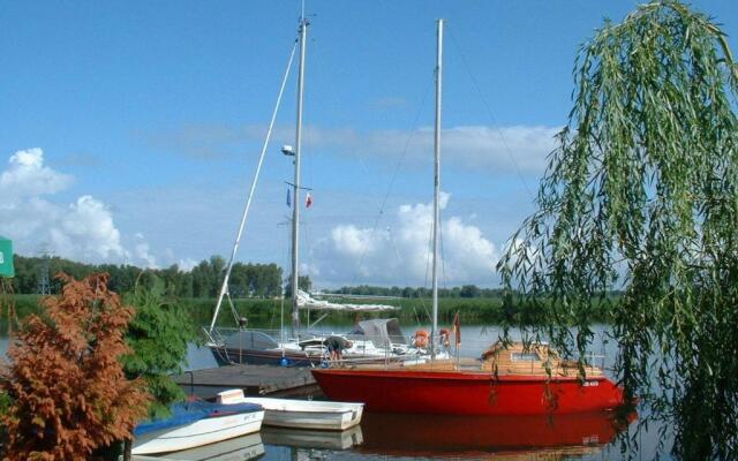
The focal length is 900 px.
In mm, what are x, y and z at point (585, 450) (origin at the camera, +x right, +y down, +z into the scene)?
(4725, 4800, 19672)

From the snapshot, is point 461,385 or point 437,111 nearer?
point 461,385

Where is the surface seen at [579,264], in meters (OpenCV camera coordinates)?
(2.01, 0.32, 8.59)

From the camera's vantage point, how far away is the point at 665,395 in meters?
8.86

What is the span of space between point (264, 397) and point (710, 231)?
58.7ft

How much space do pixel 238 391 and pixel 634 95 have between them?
13763 mm

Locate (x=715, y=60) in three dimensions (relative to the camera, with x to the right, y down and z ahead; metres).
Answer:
(3.31, -1.62, 8.59)

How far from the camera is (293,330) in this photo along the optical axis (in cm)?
3316

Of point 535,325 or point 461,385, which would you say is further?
point 461,385

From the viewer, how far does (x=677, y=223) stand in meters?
8.12

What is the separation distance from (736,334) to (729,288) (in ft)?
1.35

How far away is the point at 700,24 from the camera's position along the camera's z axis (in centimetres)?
863

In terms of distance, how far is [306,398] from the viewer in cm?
2633

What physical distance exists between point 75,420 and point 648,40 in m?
7.32

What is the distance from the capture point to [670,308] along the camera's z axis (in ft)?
26.4

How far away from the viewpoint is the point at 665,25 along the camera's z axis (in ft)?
28.9

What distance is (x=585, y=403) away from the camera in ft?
78.1

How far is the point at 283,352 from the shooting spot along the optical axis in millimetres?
31031

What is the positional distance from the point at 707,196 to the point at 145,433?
11123 mm

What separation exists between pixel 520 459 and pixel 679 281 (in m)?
11.8

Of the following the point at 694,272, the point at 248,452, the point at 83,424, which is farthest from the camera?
the point at 248,452

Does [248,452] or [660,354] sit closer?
[660,354]

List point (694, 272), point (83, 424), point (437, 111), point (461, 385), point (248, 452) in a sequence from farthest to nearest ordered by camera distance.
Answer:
point (437, 111) > point (461, 385) > point (248, 452) > point (83, 424) > point (694, 272)
